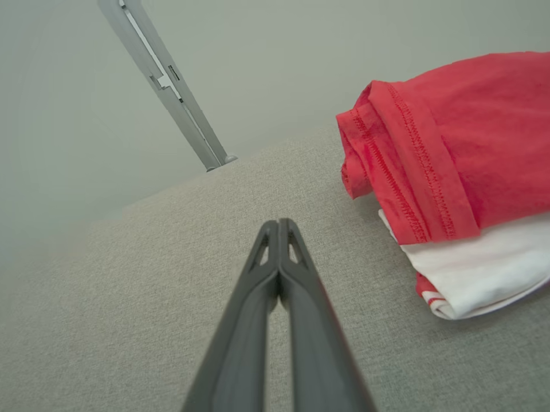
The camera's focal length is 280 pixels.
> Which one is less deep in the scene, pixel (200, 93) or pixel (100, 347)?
pixel (100, 347)
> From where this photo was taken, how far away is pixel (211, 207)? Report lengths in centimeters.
36.7
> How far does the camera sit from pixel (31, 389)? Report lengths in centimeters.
25.4
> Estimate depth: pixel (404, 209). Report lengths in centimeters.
18.6
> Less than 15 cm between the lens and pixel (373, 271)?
no
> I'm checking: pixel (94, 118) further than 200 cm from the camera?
no
